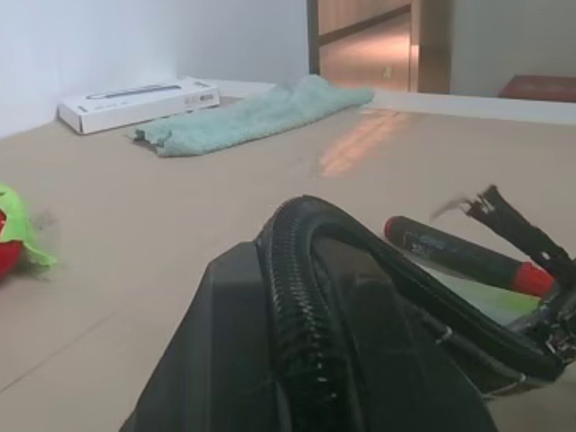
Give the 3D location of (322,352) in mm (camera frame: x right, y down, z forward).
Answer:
(3, 14, 64)

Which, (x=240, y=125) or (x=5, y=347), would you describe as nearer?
(x=5, y=347)

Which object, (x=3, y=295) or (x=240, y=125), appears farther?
(x=240, y=125)

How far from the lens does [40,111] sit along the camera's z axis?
76.0 cm

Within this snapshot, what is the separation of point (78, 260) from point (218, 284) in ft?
1.208

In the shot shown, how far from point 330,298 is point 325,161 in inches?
20.03

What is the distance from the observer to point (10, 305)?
36.7 cm

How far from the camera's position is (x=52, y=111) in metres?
0.776

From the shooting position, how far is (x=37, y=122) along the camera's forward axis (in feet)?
2.488

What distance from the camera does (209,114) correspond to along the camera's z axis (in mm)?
689

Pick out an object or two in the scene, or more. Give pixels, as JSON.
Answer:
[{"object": "red marker", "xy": [464, 256]}]

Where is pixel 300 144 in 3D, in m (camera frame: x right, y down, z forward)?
(0.011, -0.071, 0.626)

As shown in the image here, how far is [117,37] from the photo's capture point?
84.1cm

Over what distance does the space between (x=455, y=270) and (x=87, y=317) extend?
211 millimetres

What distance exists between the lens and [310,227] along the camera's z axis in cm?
8.7

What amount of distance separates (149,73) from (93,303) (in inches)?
23.88

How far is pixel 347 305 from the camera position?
7.1cm
